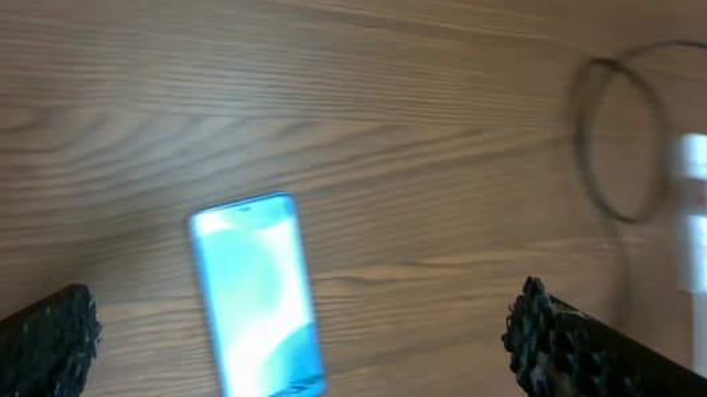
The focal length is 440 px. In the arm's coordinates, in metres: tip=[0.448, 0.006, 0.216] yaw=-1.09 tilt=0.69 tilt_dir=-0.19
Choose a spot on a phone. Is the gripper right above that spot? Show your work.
Phone: at (246, 234)
Going straight down, the gripper lands at: (156, 224)
Gap right in the picture ≈ 0.060 m
Gap up in the picture ≈ -0.009 m
Picture right, in the arm's axes = (cos(yaw), sin(yaw)) = (cos(-1.09), sin(-1.09)) = (0.462, -0.887)
Picture up, in the arm's axes = (-sin(yaw), cos(yaw)) = (0.887, 0.462)
Move = gap right × picture right + gap up × picture up = 0.060 × (0.462, -0.887) + (-0.009) × (0.887, 0.462) = (0.020, -0.057) m
Target = tip + move = (0.448, 0.006) + (0.020, -0.057) = (0.468, -0.051) m
Length of the move = √(0.020² + (-0.057)²) = 0.060 m
Lined up (within 0.02 m)? 0.060 ≥ 0.02, so no
